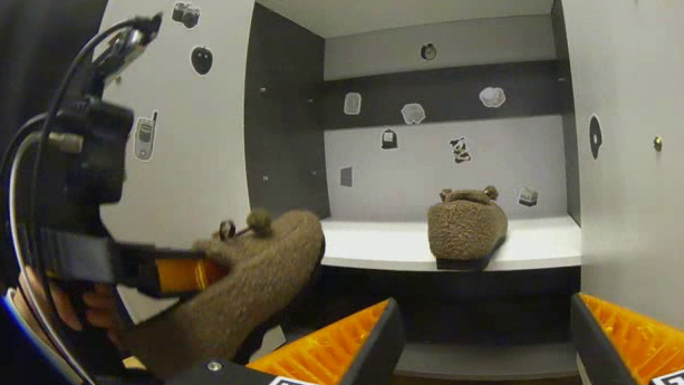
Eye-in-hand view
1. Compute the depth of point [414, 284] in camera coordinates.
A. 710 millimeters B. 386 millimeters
A. 710 millimeters
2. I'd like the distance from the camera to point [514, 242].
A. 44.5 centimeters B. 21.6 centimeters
A. 44.5 centimeters
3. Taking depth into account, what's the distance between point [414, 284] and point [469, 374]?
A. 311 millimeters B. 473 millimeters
A. 311 millimeters
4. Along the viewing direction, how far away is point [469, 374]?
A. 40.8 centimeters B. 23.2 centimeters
A. 40.8 centimeters
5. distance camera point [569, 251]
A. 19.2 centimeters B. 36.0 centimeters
B. 36.0 centimeters
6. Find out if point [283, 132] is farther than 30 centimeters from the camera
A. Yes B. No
A. Yes
